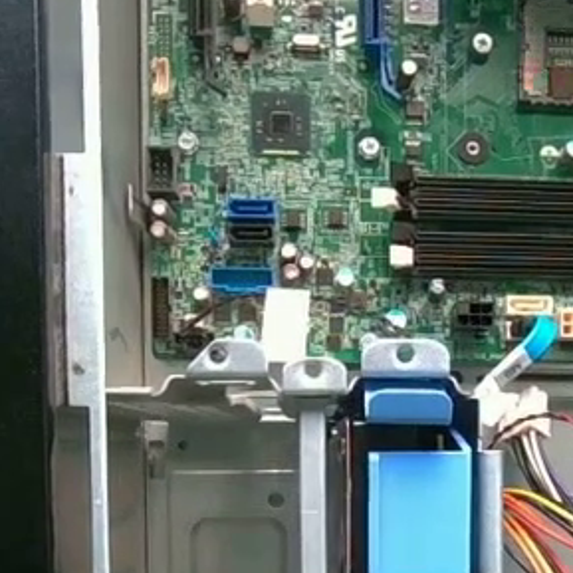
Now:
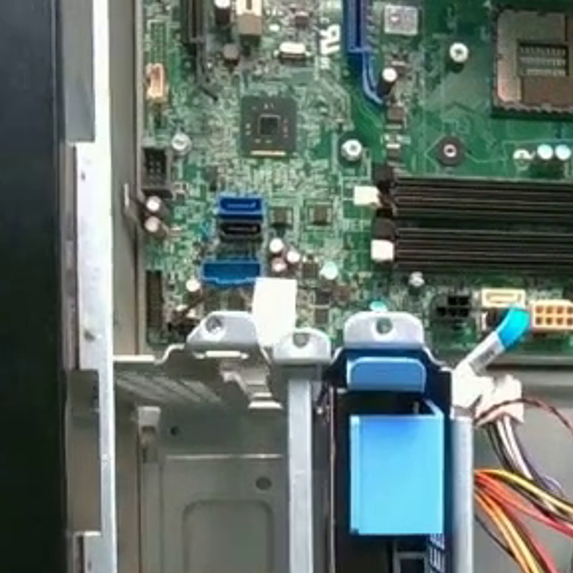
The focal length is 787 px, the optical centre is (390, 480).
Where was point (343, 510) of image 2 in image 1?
[361, 555]
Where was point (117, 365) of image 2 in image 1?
[112, 397]
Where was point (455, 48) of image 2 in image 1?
[478, 38]
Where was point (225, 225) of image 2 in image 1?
[234, 229]
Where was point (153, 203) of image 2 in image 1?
[159, 206]
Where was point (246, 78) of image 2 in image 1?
[257, 72]
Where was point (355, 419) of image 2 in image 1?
[375, 455]
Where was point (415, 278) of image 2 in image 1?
[435, 285]
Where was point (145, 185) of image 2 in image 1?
[151, 187]
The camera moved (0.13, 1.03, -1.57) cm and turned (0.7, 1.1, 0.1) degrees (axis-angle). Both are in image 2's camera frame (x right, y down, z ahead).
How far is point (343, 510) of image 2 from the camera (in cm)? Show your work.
In image 1: (361, 555)
Lens distortion: small
Corrected for the turn = (361, 555) rotated by (-0.7, -1.1, -0.1) degrees = (346, 565)
Parallax in y = 565 - 510 = 55 px
Pixels from centre = 565 - 480 = 85 px
Depth = (focal length * move down - pixels from centre * move ahead) / parallax = (787 * 1.03 - 85 * (-1.57)) / 55 = (810.61 - (-133.45)) / 55 = 944.06 / 55 = 17.2 cm
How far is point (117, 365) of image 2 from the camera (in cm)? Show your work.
In image 1: (112, 397)
Lens distortion: small
Corrected for the turn = (112, 397) rotated by (-0.7, -1.1, -0.1) degrees = (95, 407)
Parallax in y = 407 - 365 = 42 px
Pixels from centre = 407 - 480 = -73 px
Depth = (focal length * move down - pixels from centre * move ahead) / parallax = (787 * 1.03 - (-73) * (-1.57)) / 42 = (810.61 - 114.61) / 42 = 696 / 42 = 16.6 cm
